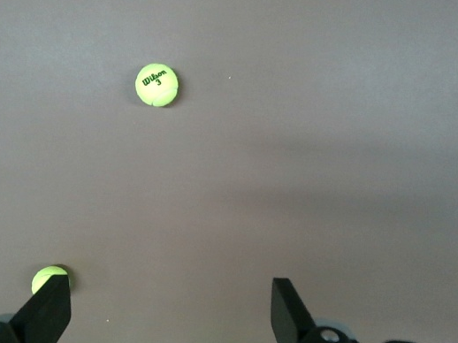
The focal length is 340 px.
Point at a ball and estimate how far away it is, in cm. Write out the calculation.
Pixel: (156, 84)
Edges: (135, 79), (178, 90)
Size in pixels = √((178 − 135)² + (90 − 79)²) = 44 px
Physical size ≈ 7.0 cm
Depth = focal length × physical size ÷ size in pixels = 340 × 7.0 ÷ 44 = 54.1 cm
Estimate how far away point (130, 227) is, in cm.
65.4
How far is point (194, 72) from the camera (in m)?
0.592
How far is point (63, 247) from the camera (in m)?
0.666
